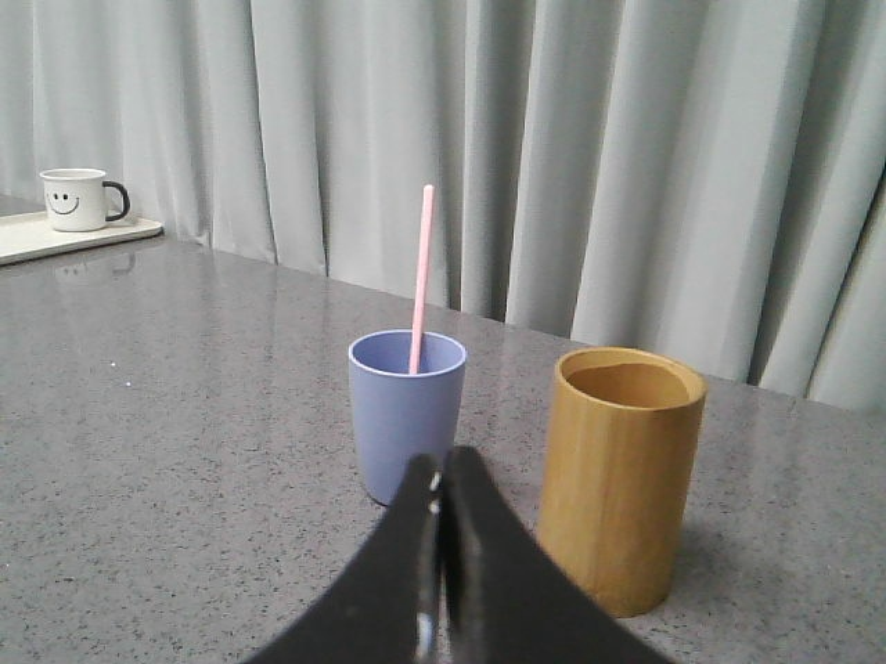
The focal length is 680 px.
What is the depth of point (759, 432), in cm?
59.1
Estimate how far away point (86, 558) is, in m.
0.402
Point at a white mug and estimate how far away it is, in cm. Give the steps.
Location: (72, 190)
Endpoints: (85, 169), (85, 230)
Apparent span = 230 - 169 = 61 px
Physical span: about 9.9 cm
Depth = focal length * physical span / apparent span = 680 * 9.9 / 61 = 110.4 cm
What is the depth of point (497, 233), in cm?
82.6
